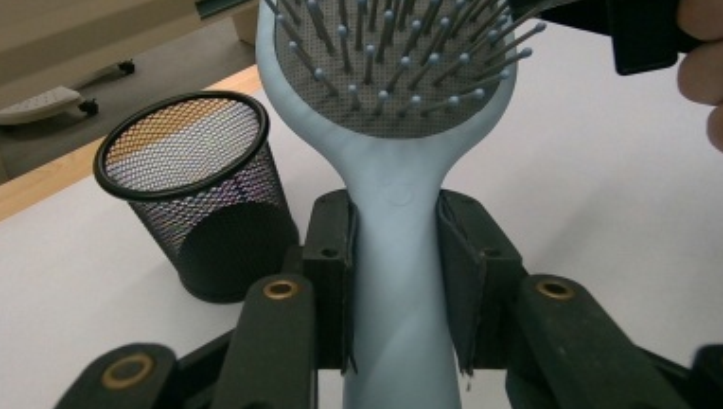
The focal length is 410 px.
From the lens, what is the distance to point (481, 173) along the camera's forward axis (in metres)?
0.306

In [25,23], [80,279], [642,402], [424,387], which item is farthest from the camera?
[25,23]

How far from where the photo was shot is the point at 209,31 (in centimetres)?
209.6

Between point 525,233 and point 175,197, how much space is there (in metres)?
0.206

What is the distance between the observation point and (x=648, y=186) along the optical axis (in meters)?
0.280

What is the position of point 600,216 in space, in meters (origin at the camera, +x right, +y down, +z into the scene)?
(0.154, 0.008, 0.266)

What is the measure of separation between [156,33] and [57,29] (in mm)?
261

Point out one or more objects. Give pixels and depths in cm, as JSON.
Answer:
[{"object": "pale blue hairbrush", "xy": [396, 258], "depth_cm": 8.0}]

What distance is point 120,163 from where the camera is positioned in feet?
0.691

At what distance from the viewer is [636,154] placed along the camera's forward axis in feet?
0.992

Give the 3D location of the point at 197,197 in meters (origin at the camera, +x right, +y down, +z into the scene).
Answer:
(-0.075, -0.003, 0.185)

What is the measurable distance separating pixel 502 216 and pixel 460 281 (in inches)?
8.48

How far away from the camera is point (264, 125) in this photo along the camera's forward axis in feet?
0.674

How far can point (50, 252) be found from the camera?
0.957 ft

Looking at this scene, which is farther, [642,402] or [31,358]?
[31,358]

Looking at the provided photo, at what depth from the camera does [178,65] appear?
6.069 feet

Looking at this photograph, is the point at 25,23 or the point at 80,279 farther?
the point at 25,23

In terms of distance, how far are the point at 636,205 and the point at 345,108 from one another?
26.3 cm
